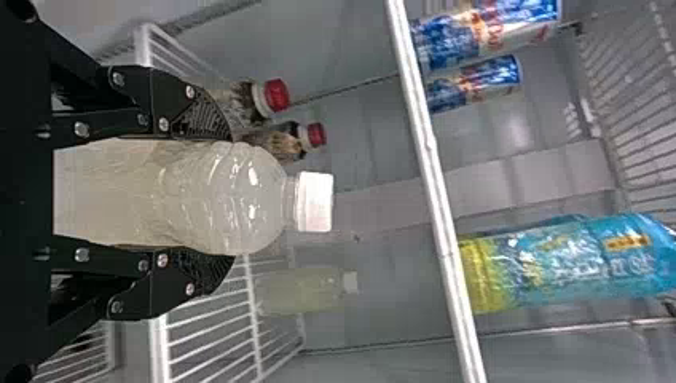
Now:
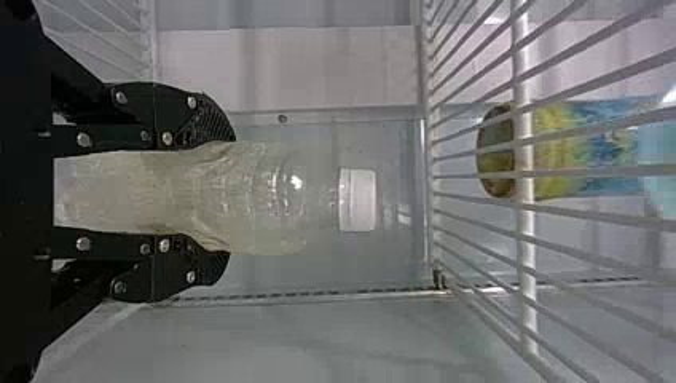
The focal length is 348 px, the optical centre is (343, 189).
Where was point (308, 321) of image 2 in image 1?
[380, 357]
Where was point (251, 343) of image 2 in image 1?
[349, 368]
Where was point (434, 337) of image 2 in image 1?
[443, 361]
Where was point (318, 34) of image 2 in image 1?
[369, 191]
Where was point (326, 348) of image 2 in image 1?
[385, 368]
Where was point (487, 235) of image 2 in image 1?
hidden
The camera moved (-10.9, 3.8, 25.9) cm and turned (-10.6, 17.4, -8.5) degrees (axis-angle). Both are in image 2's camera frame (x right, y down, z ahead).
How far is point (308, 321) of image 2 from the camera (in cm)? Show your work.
Match in image 1: (380, 357)
Lens distortion: small
Without the rotation = (380, 357) rotated by (10.6, -17.4, 8.5) degrees = (255, 282)
Parallax in x = 255 - 308 = -53 px
Pixels from centre = 255 - 343 = -88 px
Depth = (focal length * move right - pixels from centre * move ahead) / parallax = (348 * (-10.9) - (-88) * 25.9) / (-53) = (-3793.2 - (-2279.2)) / (-53) = -1514 / (-53) = 28.6 cm
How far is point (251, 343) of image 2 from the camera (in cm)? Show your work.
Match in image 1: (349, 368)
Lens distortion: small
Without the rotation = (349, 368) rotated by (10.6, -17.4, 8.5) degrees = (222, 291)
Parallax in y = 291 - 343 = -52 px
Pixels from centre = 291 - 189 = 102 px
Depth = (focal length * move down - pixels from centre * move ahead) / parallax = (348 * 3.8 - 102 * 25.9) / (-52) = (1322.4 - 2641.8) / (-52) = -1319.4 / (-52) = 25.4 cm
